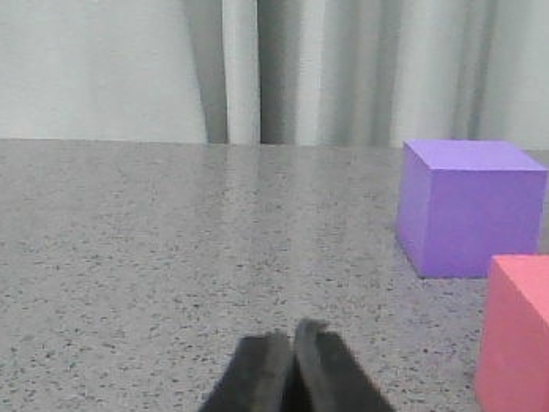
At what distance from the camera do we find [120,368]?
1.029ft

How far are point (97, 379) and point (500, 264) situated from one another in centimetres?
16.1

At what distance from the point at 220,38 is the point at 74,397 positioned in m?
0.42

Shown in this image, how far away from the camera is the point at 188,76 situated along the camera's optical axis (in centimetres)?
64.6

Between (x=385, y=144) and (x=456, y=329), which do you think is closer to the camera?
(x=456, y=329)

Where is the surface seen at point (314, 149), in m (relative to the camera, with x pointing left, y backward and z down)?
(-0.034, -0.655, -0.048)

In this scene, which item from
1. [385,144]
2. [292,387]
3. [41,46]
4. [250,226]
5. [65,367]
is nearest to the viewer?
[292,387]

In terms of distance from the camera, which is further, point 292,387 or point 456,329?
point 456,329

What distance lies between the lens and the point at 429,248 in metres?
0.40

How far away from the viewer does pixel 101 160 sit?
1.959 feet

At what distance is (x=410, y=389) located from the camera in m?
0.30

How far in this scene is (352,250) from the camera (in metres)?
0.44

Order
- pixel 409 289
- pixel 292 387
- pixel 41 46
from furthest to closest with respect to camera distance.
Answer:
1. pixel 41 46
2. pixel 409 289
3. pixel 292 387

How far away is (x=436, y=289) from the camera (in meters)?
0.39

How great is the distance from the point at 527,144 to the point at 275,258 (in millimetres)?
352

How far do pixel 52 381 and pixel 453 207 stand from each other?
210 millimetres

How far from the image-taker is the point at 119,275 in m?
0.40

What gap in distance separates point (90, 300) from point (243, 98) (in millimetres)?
317

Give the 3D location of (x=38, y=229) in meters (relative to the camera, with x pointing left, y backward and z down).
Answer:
(0.139, -0.459, 0.014)

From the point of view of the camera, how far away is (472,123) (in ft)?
2.32

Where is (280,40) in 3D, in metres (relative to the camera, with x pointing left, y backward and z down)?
(-0.005, -0.661, -0.142)

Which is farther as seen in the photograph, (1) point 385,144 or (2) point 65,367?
(1) point 385,144

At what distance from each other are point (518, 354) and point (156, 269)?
208mm
